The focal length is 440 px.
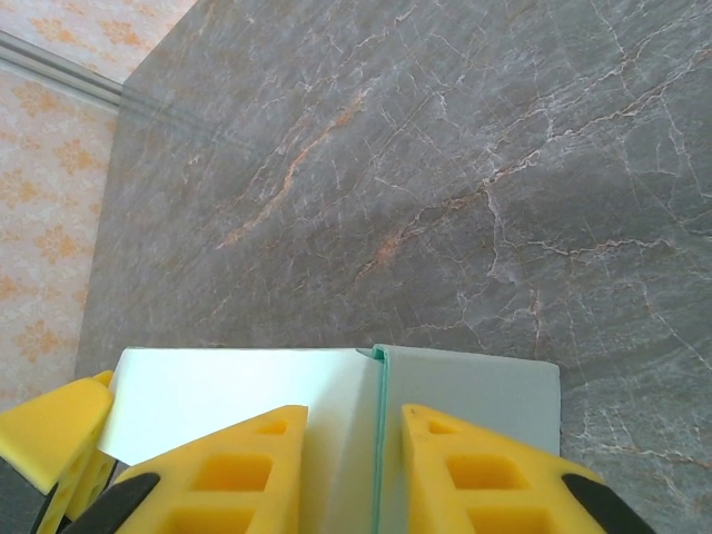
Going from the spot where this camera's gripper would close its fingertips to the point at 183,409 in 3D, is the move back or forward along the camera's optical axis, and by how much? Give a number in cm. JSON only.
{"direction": "forward", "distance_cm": 5.0}

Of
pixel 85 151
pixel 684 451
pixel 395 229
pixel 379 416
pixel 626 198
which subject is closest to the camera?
pixel 379 416

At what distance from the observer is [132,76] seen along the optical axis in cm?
63.8

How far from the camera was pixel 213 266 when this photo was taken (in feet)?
1.18

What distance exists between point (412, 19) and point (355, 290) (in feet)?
0.53

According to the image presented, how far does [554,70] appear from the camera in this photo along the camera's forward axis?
0.604 ft

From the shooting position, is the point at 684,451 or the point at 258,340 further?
the point at 258,340

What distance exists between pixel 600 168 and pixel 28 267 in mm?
731

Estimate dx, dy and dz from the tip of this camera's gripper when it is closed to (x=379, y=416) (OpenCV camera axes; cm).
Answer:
(0.4, -0.1, 0.3)

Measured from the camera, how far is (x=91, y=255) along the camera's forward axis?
68.1cm

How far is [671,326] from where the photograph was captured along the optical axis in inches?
5.53

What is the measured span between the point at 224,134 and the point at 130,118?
306 millimetres

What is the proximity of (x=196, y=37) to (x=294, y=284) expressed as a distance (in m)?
0.37

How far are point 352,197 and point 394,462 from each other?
184mm

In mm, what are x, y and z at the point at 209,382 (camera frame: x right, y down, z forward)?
(-48, 38, 138)

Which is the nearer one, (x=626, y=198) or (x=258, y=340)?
(x=626, y=198)

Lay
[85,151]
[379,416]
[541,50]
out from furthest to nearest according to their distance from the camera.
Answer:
1. [85,151]
2. [541,50]
3. [379,416]

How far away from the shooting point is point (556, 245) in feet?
0.56

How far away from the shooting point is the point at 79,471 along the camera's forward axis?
6.66 inches

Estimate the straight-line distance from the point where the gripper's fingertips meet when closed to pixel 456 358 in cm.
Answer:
3.7

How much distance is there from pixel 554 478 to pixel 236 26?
0.46 meters

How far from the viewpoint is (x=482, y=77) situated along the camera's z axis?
20.9 centimetres

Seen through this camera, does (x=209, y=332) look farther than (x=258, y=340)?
Yes

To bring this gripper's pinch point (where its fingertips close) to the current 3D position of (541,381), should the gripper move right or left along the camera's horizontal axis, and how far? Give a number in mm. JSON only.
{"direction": "right", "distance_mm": 62}

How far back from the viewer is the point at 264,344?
0.961ft

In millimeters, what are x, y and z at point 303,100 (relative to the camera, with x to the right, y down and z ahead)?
(-41, -117, 313)

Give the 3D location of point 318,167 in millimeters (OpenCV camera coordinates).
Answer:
(-27, -63, 286)
